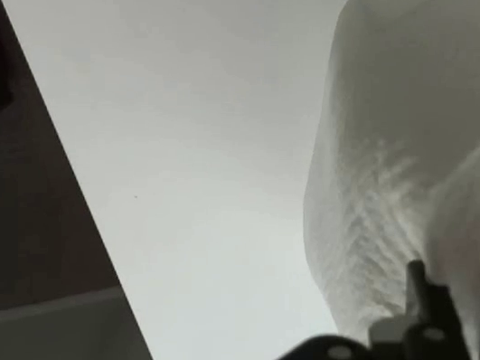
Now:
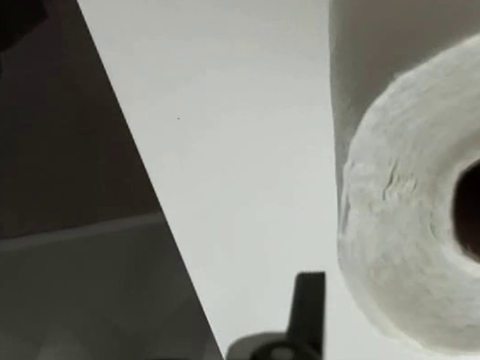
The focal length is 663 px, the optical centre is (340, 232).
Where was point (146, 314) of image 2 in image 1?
out of view
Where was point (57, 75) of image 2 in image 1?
[21, 154]
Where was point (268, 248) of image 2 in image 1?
[223, 314]
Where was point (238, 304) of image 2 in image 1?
out of view
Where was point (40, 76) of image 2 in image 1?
[4, 155]
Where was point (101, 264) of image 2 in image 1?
[63, 339]
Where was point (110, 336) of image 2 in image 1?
out of view
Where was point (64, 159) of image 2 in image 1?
[27, 235]
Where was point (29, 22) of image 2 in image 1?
out of view
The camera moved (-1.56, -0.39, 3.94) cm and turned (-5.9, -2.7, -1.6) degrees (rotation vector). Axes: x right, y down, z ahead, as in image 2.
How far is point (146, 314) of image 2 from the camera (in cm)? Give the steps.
Same point in image 1: out of view, so can't triangulate
Estimated depth ≈ 101.0 cm
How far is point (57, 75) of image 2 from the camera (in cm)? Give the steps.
Same point in image 1: (21, 154)
Lens distortion: small
With the camera's turn undone = (21, 154) rotated by (5.9, 2.7, 1.6) degrees = (57, 78)
Shift in y = 78 − 75 = 3 px, too small to triangulate
Estimated depth ≈ 125.7 cm
